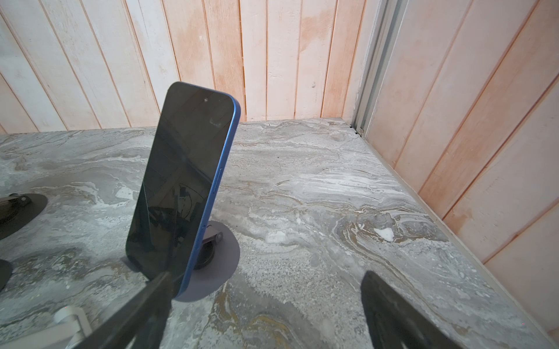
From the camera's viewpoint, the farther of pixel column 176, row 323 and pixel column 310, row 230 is pixel column 310, row 230.
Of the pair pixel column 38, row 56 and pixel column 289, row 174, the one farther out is pixel column 38, row 56.
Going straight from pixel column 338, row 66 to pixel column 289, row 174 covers two hundred seventy-nine millimetres.
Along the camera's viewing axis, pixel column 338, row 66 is four hundred thirty-four millimetres out.
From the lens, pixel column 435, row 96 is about three hundred seven millimetres away.
